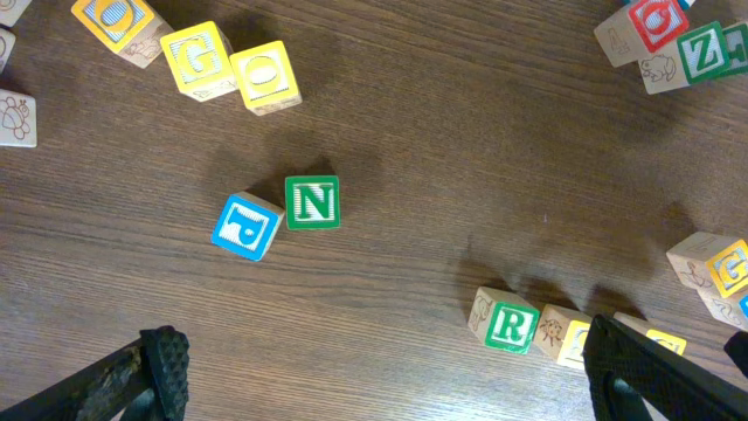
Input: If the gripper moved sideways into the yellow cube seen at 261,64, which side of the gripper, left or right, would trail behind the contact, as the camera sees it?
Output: right
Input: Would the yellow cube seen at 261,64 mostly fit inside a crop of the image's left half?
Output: yes
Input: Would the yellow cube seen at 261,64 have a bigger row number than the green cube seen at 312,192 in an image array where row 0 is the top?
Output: no
